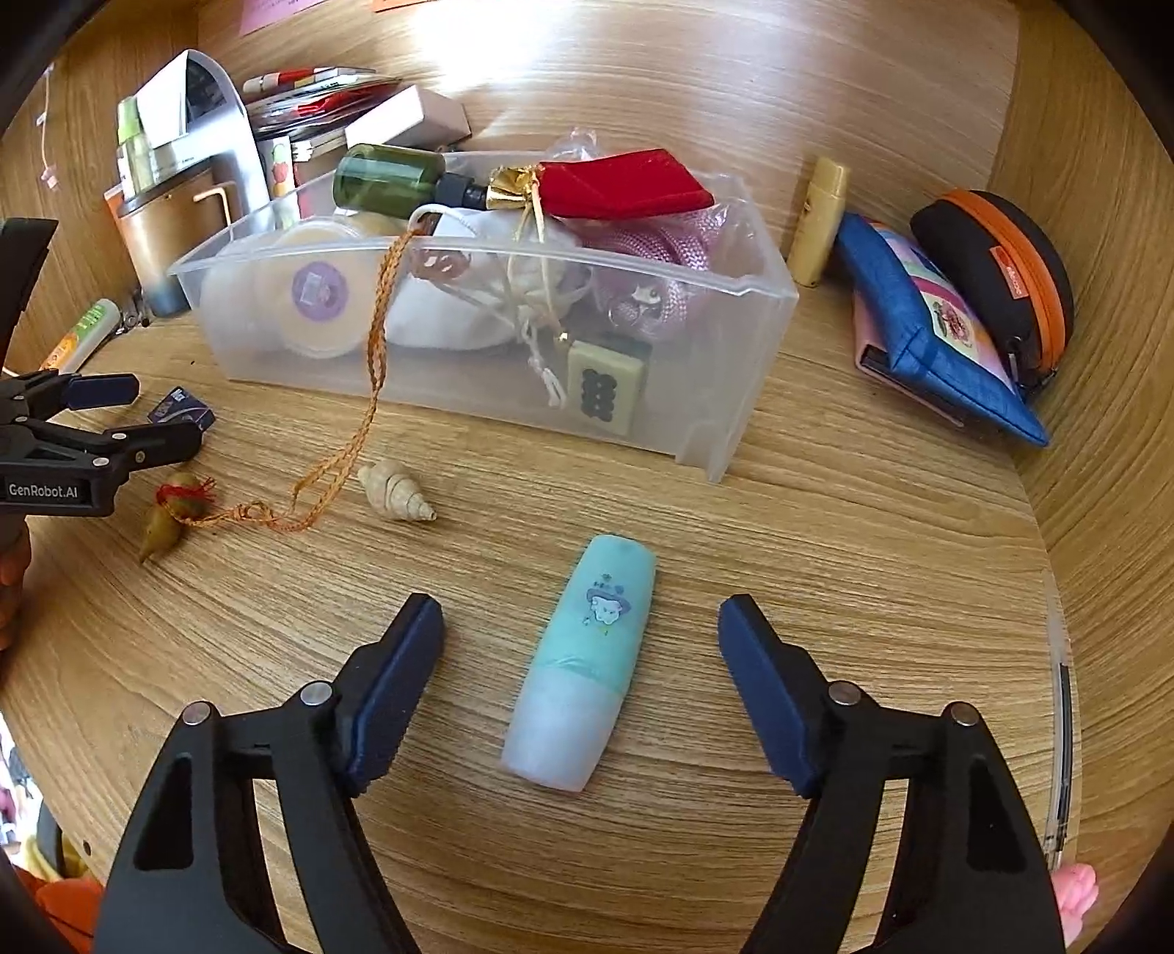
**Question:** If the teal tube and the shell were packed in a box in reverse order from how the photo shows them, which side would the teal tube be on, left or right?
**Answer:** left

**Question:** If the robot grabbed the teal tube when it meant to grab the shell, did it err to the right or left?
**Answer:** right

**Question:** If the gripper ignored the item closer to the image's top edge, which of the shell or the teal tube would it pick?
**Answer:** the teal tube

